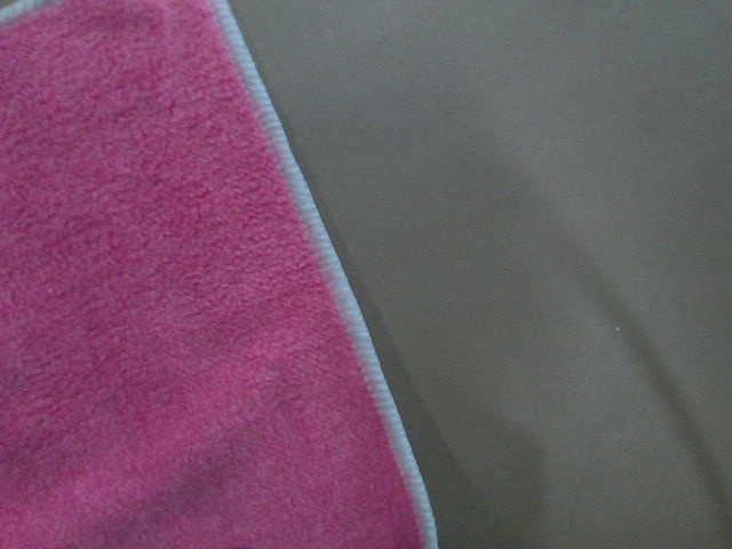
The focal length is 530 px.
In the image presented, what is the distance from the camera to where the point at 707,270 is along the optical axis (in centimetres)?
16.1

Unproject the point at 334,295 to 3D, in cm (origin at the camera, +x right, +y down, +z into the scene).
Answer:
(-1.0, 0.7, 16.2)

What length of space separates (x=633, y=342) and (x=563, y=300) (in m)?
0.03

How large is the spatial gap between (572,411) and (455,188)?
0.08 meters

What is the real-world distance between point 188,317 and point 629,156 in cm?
14.4

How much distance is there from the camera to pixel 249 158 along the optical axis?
163mm

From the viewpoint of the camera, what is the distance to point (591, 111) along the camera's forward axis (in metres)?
0.16

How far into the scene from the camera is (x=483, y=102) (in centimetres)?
16.3

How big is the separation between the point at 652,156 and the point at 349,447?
0.13m

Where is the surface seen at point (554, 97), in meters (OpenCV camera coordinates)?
(0.057, -0.054, 0.162)

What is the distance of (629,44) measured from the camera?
16.1 cm

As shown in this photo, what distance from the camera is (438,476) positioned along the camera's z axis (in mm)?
165

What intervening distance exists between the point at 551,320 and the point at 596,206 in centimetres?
3.8

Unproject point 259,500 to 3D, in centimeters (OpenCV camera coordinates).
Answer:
(-3.4, 7.1, 16.4)

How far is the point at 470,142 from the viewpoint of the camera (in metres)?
0.16

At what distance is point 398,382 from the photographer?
165 mm

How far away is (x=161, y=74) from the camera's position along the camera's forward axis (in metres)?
0.16

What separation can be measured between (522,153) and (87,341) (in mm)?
148
